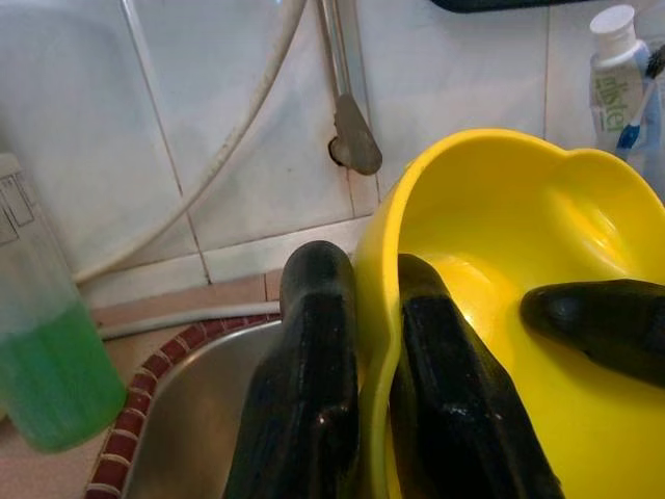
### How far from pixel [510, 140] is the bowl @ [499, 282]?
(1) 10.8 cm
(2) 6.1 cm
(2) 6.1 cm

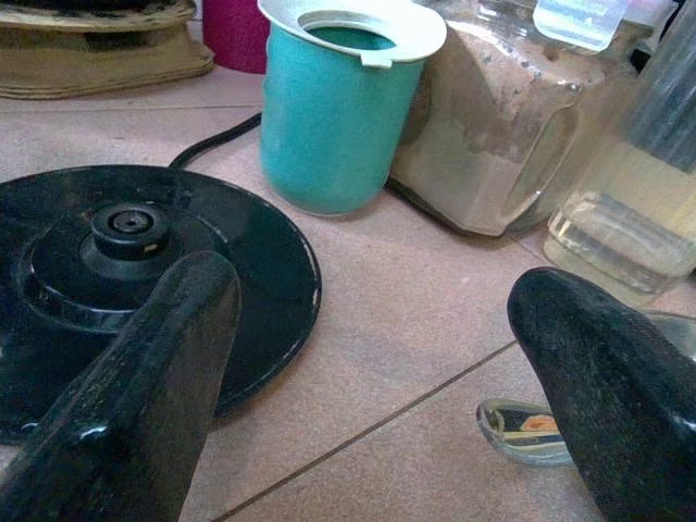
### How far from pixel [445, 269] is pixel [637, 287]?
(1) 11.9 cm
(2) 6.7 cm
(1) 11.9 cm

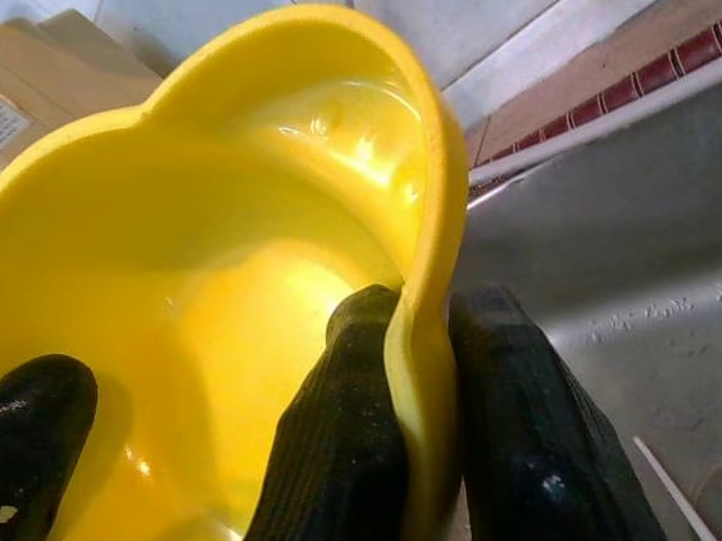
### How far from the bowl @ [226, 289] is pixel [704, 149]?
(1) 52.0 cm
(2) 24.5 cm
(2) 24.5 cm

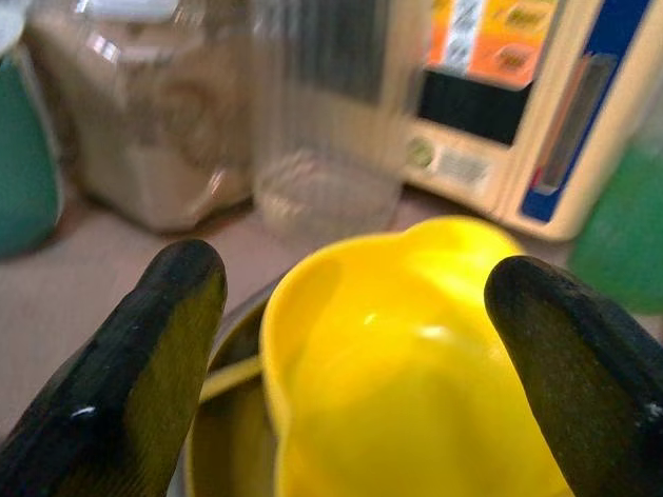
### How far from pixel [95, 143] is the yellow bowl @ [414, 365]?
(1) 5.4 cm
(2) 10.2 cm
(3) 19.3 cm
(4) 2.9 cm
(3) 19.3 cm

